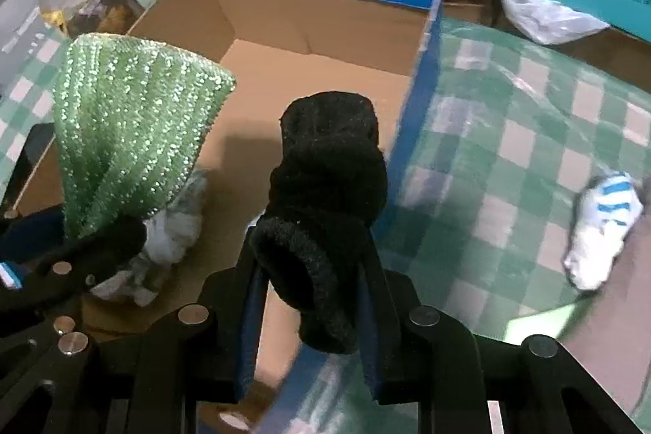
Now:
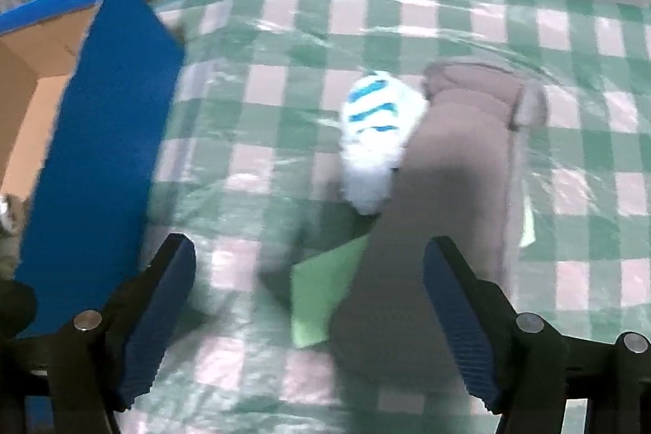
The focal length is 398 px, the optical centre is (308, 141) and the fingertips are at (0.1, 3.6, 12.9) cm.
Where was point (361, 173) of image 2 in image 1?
[592, 255]
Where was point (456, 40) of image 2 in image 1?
out of view
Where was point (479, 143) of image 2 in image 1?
out of view
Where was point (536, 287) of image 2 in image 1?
out of view
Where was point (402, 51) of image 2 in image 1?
[621, 150]
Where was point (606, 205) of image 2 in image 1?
out of view
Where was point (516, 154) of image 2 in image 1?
out of view
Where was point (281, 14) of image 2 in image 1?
[534, 78]
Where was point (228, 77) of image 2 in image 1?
[485, 124]
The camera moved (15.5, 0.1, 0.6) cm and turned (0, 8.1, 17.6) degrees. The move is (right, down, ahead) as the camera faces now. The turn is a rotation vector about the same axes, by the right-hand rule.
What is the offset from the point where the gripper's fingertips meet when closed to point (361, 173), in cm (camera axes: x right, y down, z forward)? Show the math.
Same point in image 1: (592, 255)
Lens distortion: too large to triangulate
Depth by eye ≈ 24.8 cm
Right of the camera = (x − centre x) × depth / focal length = (361 − 308) × 24.8 / 398 = 3.3 cm
Down from the camera = (y − centre y) × depth / focal length = (173 − 141) × 24.8 / 398 = 2.0 cm
From the fingertips = (right, down, depth) − fingertips = (3.3, 2.0, 24.8) − (0.1, 3.6, 12.9) = (3.2, -1.6, 11.9) cm
Between the fingers? no
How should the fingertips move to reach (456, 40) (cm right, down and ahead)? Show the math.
Same point in image 1: out of view, so can't triangulate
Depth by eye ≈ 30.1 cm
Right of the camera ≈ 12.1 cm
Down from the camera ≈ -8.3 cm
From the fingertips = (right, down, depth) − fingertips = (12.1, -8.3, 30.1) − (0.1, 3.6, 12.9) = (12.0, -11.9, 17.2) cm
Between the fingers? no
